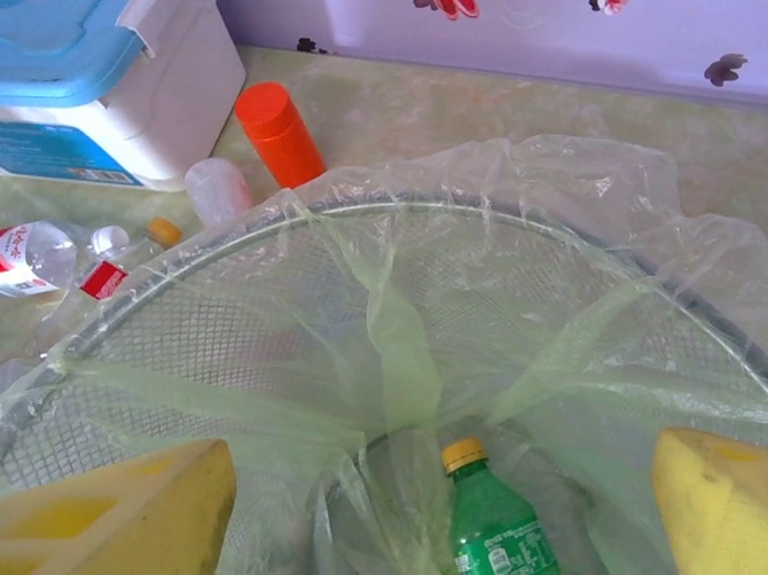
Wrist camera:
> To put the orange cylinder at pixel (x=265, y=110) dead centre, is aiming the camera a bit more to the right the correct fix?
no
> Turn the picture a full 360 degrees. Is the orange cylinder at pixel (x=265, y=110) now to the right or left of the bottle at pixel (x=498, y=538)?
left
